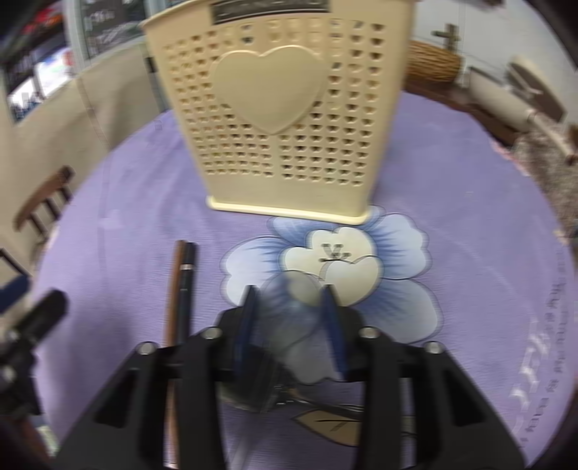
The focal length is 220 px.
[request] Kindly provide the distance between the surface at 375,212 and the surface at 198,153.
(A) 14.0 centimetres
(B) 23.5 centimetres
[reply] (A)
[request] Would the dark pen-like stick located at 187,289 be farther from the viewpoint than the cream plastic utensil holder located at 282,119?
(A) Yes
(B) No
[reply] (A)
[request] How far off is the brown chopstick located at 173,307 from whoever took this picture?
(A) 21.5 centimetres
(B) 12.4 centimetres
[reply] (B)
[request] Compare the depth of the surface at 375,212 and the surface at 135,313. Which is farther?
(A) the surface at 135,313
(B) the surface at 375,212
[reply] (B)
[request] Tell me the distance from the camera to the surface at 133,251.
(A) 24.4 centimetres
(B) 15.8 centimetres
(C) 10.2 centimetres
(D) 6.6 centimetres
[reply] (B)
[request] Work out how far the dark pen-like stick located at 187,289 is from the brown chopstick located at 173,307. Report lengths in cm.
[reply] 1.6 centimetres.
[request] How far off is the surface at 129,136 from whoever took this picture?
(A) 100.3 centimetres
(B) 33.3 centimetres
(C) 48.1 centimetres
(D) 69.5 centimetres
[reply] (D)
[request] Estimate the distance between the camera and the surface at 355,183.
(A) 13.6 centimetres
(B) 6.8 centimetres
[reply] (A)
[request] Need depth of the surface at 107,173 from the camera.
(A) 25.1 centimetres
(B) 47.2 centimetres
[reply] (A)
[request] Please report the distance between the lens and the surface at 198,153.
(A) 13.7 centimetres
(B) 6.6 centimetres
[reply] (A)
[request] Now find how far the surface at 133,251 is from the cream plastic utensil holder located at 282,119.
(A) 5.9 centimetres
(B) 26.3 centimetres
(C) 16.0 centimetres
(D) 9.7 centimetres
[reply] (C)
